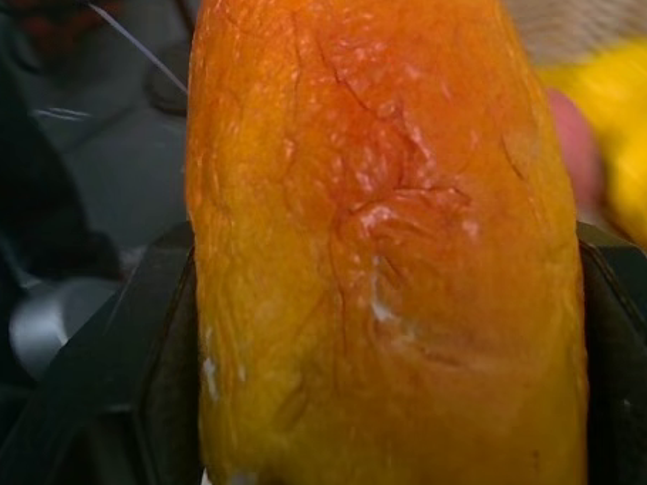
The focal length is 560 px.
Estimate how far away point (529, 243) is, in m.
0.061
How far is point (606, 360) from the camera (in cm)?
6.6
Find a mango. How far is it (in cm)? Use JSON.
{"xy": [381, 221], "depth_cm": 5.7}
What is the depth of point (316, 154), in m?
0.060
